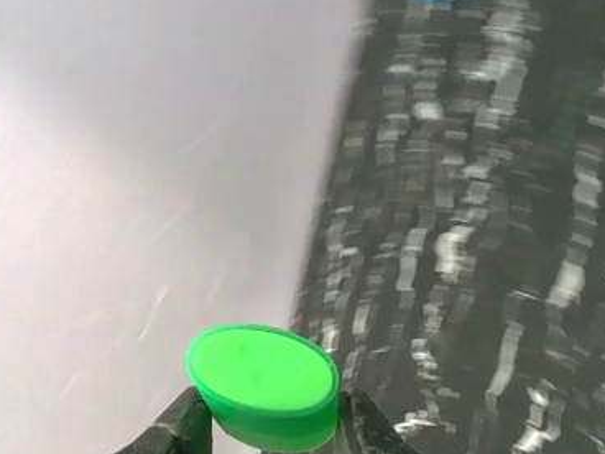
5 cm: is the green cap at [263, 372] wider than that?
no
